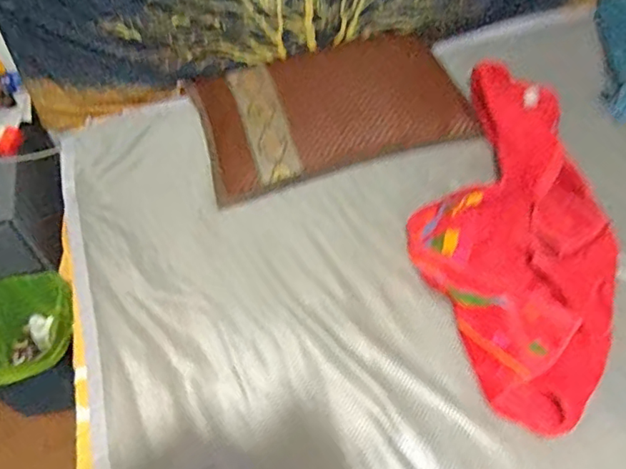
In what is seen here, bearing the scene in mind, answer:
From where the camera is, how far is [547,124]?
3.755 ft

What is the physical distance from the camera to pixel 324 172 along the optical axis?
3.783 ft

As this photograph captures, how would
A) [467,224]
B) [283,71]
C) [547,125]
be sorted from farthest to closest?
1. [283,71]
2. [547,125]
3. [467,224]

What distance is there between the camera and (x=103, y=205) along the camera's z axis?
111.8cm

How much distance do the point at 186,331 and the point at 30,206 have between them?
441mm

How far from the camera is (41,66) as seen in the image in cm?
118.4

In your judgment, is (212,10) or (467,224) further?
(212,10)

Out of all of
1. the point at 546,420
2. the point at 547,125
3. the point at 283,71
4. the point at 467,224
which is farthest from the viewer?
the point at 283,71

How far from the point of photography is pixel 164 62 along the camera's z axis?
1207 mm

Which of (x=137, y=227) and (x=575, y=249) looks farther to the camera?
(x=137, y=227)

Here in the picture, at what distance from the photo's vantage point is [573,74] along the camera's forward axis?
1.29 metres

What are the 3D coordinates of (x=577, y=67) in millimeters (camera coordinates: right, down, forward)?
(619, -390, 1288)

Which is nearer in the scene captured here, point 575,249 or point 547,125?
point 575,249

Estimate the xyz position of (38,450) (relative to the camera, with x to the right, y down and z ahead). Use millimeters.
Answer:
(-619, 487, 1246)

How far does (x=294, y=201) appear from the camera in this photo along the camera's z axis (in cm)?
111.0

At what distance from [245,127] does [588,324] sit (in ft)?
2.41

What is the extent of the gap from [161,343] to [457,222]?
0.57 m

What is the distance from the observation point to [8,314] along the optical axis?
121.9 cm

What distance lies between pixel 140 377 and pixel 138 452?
0.11m

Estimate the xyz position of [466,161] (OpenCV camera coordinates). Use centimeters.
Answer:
(32.0, -15.3, 115.0)

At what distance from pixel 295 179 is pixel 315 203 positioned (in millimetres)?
71

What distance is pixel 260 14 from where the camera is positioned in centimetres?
120.8

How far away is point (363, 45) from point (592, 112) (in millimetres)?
546
